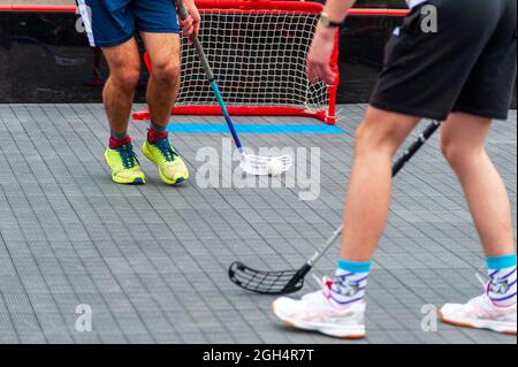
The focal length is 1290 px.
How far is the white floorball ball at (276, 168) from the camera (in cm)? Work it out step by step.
Edges: (275, 158), (275, 176)
Real size ≈ 11.3 cm
Size in pixels = 176 - 158 = 18 px
Depth = focal length * real size / size in pixels = 1290 * 11.3 / 18 = 809.8 cm
